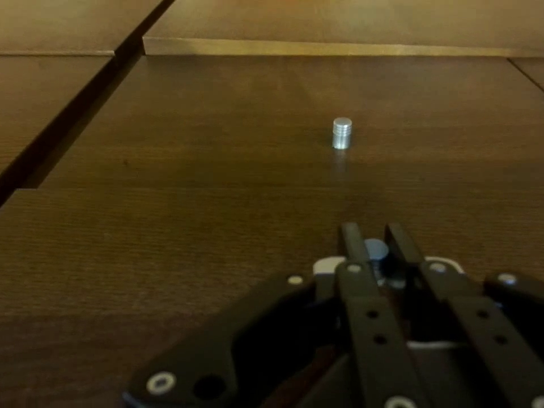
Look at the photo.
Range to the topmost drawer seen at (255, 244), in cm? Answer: 19.8
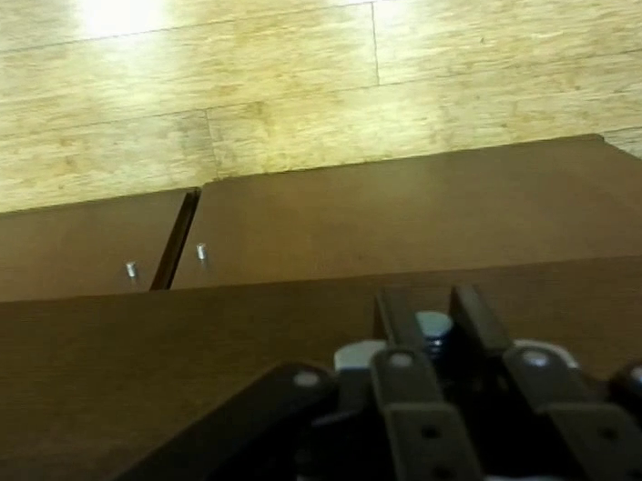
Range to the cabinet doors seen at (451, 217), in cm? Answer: 90.8
